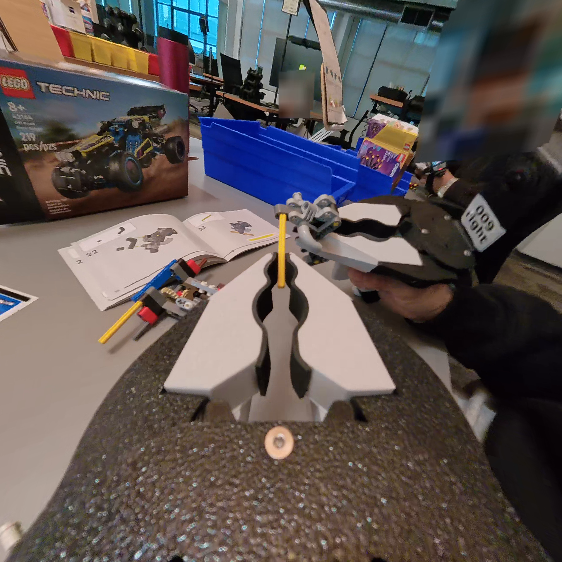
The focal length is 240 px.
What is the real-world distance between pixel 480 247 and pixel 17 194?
44.3 cm

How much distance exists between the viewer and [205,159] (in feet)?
1.599

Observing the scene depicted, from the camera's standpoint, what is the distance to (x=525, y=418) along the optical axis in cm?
21.9

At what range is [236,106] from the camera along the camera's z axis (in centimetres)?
299.2

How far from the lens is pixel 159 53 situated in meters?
0.481

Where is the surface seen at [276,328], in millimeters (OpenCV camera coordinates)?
(-5, 46, 231)

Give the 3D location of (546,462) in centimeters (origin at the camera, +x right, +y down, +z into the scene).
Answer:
(20.2, 13.8, 17.9)

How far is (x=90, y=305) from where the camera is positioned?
201 millimetres

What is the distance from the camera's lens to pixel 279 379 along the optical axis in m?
0.191

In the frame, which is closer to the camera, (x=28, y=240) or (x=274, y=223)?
(x=28, y=240)

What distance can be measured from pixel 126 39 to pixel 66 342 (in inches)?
99.73

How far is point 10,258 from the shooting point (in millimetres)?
218

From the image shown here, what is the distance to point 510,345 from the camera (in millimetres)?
232

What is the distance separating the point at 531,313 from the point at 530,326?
0.047 feet

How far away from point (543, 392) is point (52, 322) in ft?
1.454

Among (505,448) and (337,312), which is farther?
(505,448)

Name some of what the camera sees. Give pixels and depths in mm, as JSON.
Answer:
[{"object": "blue bins", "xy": [273, 158], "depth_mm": 410}, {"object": "open instruction booklet", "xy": [158, 240], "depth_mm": 259}, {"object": "yellow axle", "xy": [282, 243], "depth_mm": 146}, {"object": "grey bench", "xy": [45, 380], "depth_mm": 151}, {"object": "grey connector", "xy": [281, 209], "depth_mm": 160}]

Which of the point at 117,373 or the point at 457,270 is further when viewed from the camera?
the point at 457,270
